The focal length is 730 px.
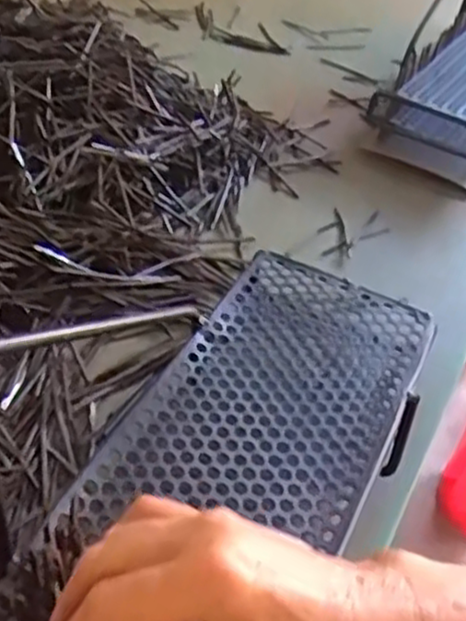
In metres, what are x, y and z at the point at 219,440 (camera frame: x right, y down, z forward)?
(-0.010, 0.094, 0.543)

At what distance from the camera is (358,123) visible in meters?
0.940

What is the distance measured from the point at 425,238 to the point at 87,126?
384 mm

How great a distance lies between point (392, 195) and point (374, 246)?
9.8 centimetres

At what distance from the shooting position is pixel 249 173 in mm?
823

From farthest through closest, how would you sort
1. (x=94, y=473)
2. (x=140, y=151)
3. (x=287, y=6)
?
1. (x=287, y=6)
2. (x=140, y=151)
3. (x=94, y=473)

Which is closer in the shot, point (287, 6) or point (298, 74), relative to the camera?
point (298, 74)

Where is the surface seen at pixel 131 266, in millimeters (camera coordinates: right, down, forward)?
(-93, -40, 661)

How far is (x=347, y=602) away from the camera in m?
0.272

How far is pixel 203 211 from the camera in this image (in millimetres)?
760

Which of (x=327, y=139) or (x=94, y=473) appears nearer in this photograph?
(x=94, y=473)

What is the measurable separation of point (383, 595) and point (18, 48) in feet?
2.202

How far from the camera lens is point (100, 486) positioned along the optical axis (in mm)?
507

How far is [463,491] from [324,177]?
0.685 metres

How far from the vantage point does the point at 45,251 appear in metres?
0.612

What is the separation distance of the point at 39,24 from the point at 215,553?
69.3 centimetres

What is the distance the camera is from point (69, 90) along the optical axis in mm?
751

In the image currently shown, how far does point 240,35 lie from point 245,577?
3.367ft

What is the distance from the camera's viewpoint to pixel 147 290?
2.100 ft

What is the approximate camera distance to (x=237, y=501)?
0.513 m

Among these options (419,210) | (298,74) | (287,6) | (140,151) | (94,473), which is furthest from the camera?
(287,6)

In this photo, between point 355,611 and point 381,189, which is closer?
point 355,611

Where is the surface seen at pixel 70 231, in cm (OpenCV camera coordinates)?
(-14.7, -7.1, 65.0)
